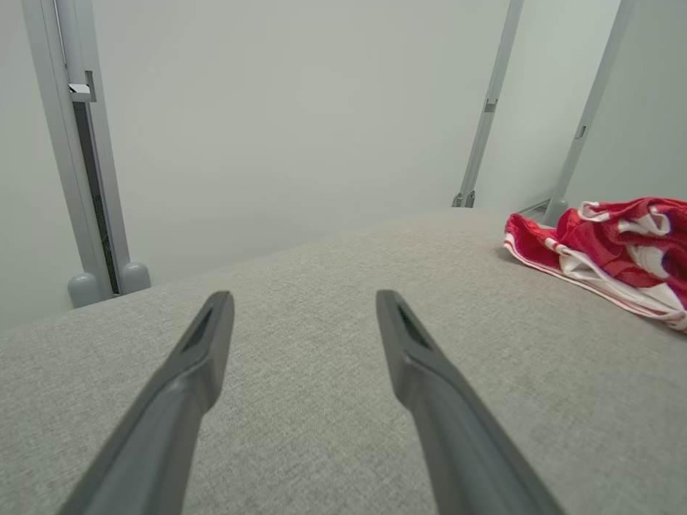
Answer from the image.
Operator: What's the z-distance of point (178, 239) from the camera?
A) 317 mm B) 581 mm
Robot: B
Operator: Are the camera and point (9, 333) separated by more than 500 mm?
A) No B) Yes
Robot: A
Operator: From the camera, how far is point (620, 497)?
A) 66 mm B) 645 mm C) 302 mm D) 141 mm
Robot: D
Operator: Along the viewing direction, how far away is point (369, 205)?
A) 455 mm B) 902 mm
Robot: B
